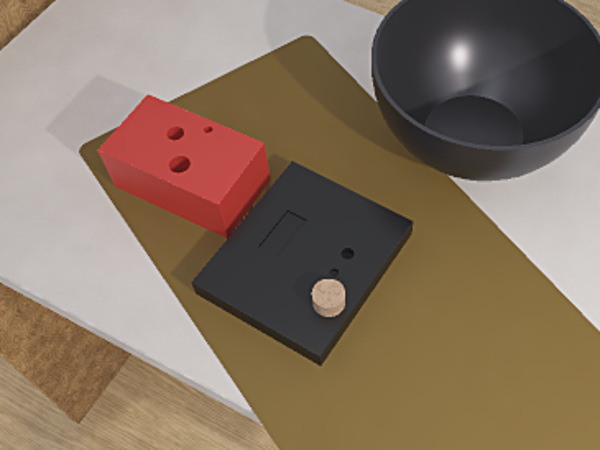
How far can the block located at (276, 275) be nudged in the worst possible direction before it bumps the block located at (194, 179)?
Around 1.2 centimetres.
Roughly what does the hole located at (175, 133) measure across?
Around 1.8 centimetres.
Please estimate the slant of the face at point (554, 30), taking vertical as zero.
Around 11°.
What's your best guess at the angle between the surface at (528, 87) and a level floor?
Around 47°.
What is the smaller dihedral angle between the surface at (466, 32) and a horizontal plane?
Around 64°.
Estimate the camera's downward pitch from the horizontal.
Around 56°.
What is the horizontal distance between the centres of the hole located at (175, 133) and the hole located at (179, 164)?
Around 4.1 centimetres.
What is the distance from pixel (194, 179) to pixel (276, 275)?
Around 12.6 centimetres.
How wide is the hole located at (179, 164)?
Around 2.2 centimetres.
